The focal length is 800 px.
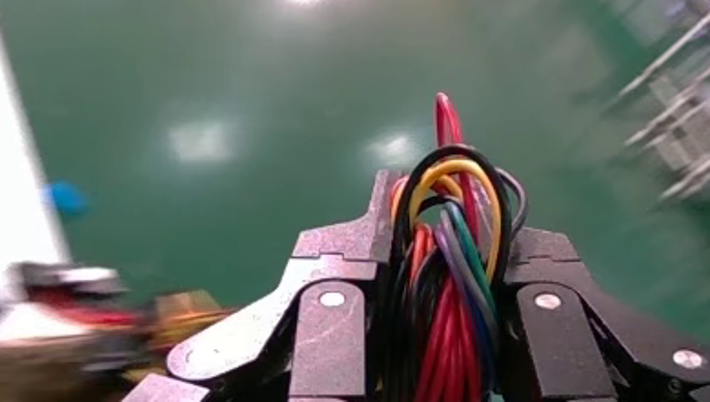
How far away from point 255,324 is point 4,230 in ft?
2.06

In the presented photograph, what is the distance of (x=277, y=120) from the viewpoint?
2.13 metres

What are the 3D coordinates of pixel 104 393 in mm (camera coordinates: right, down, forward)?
(-110, 85, 352)

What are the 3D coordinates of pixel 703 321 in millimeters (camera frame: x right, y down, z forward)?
(1299, 448, 2920)

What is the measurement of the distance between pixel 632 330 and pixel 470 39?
3179 millimetres

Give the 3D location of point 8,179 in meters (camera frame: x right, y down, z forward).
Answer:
(-0.305, -0.019, 0.705)

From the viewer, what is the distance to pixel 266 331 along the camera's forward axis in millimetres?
109

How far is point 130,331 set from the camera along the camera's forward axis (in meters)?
0.36

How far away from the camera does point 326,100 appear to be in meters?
2.32

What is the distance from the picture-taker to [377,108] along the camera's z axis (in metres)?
2.47

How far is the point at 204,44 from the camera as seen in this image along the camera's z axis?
6.991ft

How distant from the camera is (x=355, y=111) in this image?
237.8 cm

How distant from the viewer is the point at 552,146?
3008 millimetres

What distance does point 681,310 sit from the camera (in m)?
2.87
